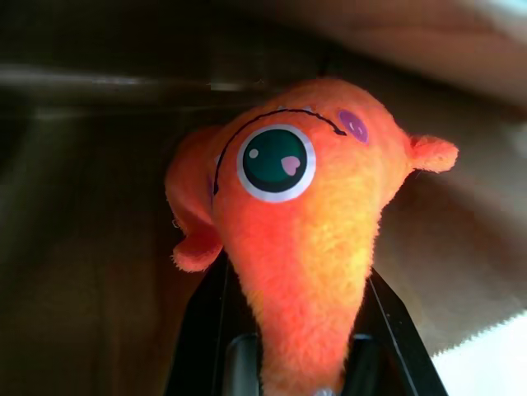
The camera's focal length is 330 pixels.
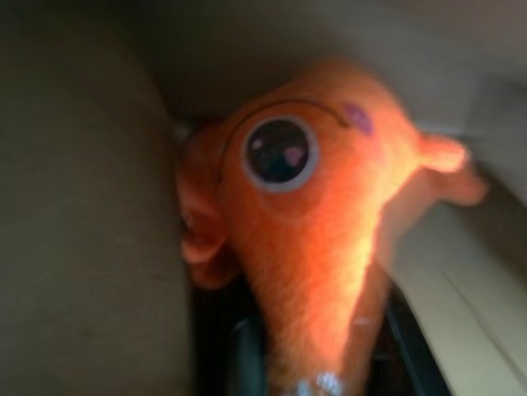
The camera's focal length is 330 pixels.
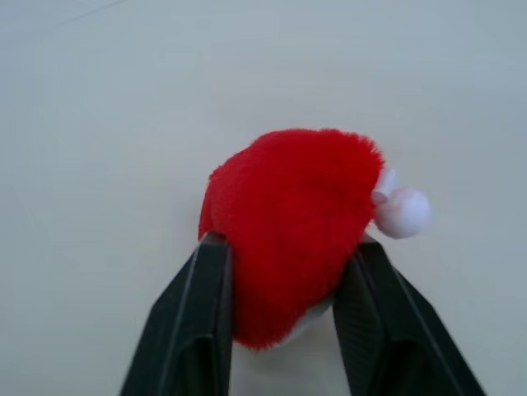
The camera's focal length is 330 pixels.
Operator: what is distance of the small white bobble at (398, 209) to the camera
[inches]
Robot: I'd estimate 3.1 inches.
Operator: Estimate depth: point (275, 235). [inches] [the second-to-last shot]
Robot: Close to 2.5 inches.
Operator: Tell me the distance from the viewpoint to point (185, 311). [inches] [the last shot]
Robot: Somewhere near 2.4 inches.
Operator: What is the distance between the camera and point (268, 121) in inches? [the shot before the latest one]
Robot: About 2.8 inches.
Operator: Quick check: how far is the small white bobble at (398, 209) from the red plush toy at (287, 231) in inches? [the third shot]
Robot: roughly 1.1 inches
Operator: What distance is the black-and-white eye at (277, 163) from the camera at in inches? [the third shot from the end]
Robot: About 2.7 inches.
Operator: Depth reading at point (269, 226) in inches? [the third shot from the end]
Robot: It's roughly 2.6 inches from the lens.
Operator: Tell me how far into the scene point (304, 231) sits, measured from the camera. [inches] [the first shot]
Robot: 2.5 inches from the camera.
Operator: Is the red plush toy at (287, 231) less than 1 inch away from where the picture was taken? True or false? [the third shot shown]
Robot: False
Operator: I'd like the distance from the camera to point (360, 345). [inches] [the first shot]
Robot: Around 2.4 inches.
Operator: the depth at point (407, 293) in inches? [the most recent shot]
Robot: Somewhere near 2.5 inches.
